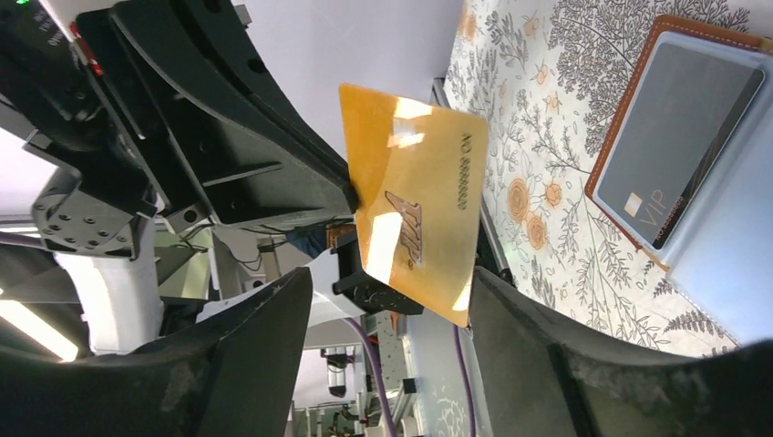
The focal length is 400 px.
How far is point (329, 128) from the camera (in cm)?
62.6
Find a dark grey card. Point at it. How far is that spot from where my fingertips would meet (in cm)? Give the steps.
Where the fingertips would meet: pixel (388, 271), depth: about 14.9 cm
Dark grey card: pixel (699, 88), depth: about 16.7 cm
Ahead = object depth - fingertip depth = 16.7 - 14.9 = 1.8 cm
Right of the fingertips: about 13.3 cm
Down from the fingertips: about -7.6 cm
Straight-line distance = sqrt(ahead^2 + right^2 + down^2) = sqrt(1.8^2 + 13.3^2 + (-7.6)^2) = 15.4 cm
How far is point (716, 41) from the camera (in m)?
0.162
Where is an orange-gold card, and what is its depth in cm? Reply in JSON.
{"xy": [414, 141], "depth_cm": 11.6}
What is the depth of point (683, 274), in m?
0.176
